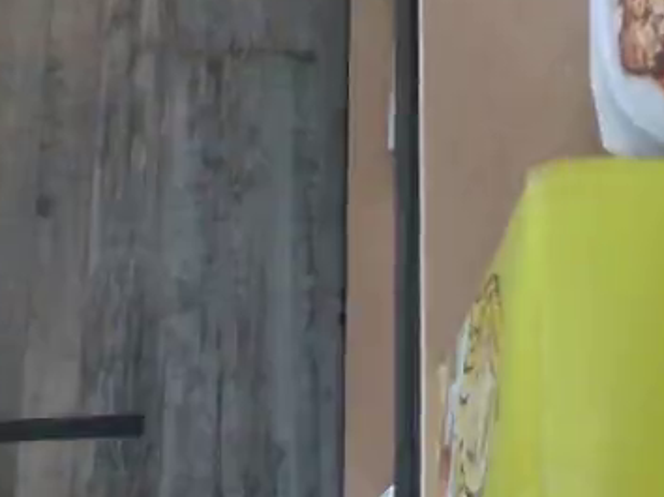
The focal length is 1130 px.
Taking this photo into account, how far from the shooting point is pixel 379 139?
989mm

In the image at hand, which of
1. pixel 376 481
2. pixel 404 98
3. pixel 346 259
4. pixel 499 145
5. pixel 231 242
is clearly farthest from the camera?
pixel 231 242

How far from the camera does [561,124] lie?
29.3 cm

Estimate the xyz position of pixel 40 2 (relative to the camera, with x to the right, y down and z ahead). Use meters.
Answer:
(-0.276, -0.233, 1.100)

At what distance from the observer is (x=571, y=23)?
0.985ft

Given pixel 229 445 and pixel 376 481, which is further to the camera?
pixel 229 445

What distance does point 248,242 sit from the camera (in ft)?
3.407

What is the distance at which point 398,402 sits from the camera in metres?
0.314

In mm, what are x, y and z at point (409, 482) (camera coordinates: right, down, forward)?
(20, 61, 294)

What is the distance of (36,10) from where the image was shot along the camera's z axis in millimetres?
1098

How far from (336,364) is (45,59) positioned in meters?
0.397

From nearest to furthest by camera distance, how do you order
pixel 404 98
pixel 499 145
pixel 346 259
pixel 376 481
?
1. pixel 499 145
2. pixel 404 98
3. pixel 376 481
4. pixel 346 259

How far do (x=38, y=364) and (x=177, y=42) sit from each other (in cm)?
32.8

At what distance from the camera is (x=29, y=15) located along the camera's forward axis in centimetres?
109.6

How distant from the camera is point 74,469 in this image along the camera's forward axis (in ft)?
3.217

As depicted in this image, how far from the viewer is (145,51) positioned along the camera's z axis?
1.088 m

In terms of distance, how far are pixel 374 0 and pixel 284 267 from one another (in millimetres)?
255

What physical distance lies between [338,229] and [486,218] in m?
0.758

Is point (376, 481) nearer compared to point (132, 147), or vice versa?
point (376, 481)

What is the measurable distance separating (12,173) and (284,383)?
12.36 inches

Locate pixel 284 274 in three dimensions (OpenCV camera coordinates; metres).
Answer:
(-0.043, 0.024, 1.031)

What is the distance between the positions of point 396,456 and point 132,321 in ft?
2.390
